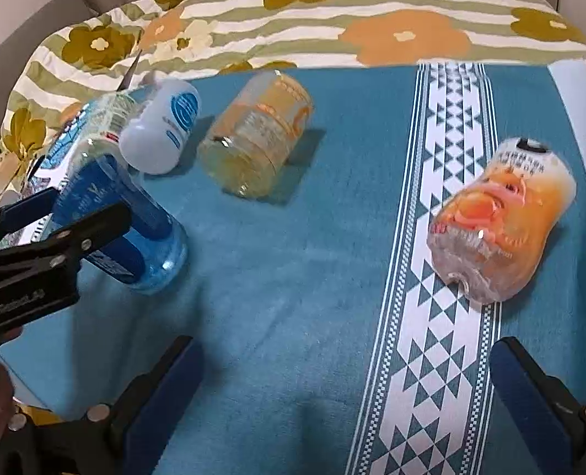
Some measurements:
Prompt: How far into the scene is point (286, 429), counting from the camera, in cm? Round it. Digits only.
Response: 17

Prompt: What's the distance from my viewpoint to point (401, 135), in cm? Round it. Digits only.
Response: 25

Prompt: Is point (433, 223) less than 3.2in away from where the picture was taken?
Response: no

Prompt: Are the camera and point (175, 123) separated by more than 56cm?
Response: no

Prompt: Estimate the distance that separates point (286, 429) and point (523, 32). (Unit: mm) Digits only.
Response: 873

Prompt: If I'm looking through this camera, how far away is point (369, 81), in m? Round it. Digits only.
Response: 0.29

